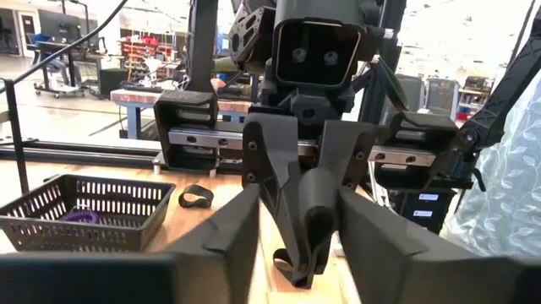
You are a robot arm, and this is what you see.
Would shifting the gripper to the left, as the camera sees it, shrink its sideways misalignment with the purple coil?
yes

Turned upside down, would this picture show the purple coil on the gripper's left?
no

